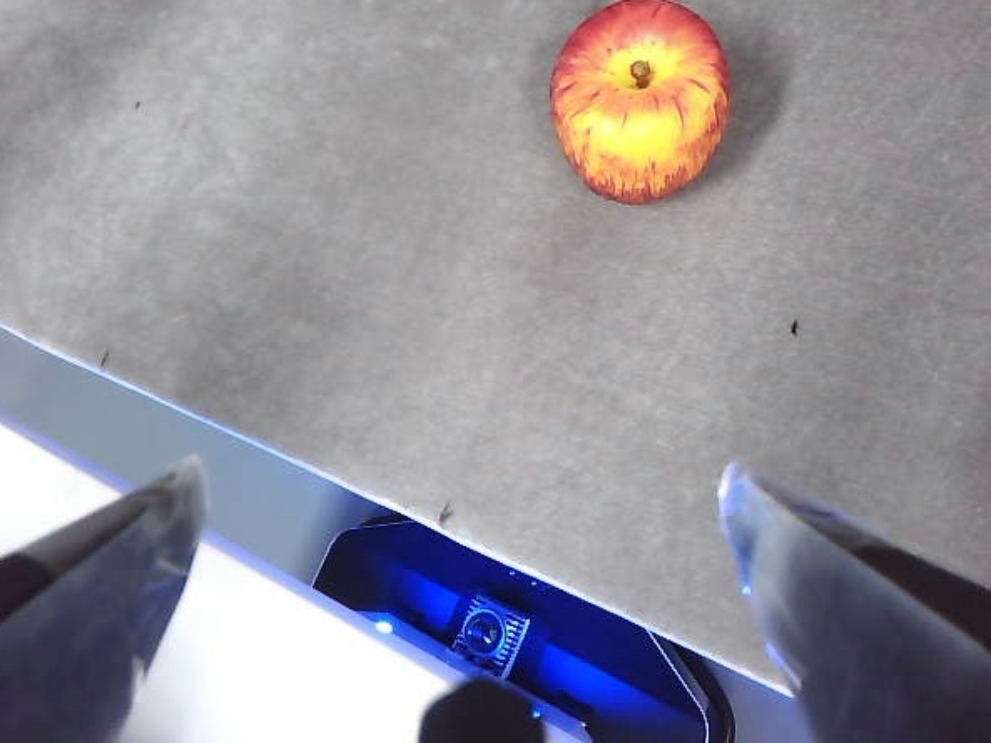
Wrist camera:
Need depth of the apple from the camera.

0.276 m

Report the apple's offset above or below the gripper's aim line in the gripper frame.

up 0.054 m

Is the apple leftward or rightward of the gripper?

right

